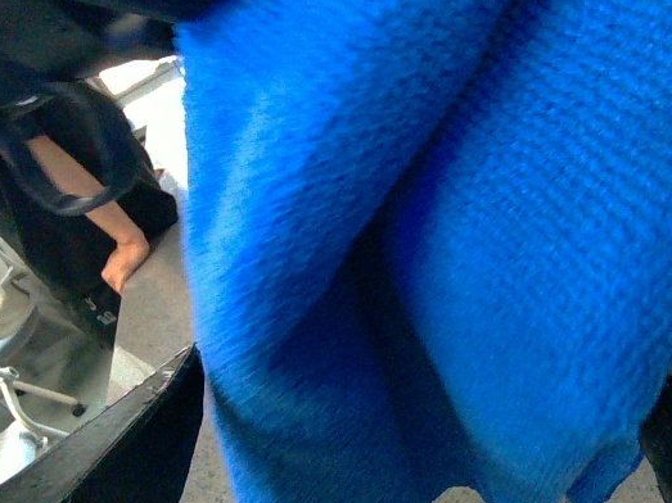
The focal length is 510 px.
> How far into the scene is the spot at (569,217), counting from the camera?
5.9 cm
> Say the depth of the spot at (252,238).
6.8 cm
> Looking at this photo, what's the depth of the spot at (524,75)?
5.9 cm
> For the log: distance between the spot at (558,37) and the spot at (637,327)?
3.5 cm
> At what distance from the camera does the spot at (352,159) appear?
6.1 cm
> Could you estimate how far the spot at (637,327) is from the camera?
5.7 cm
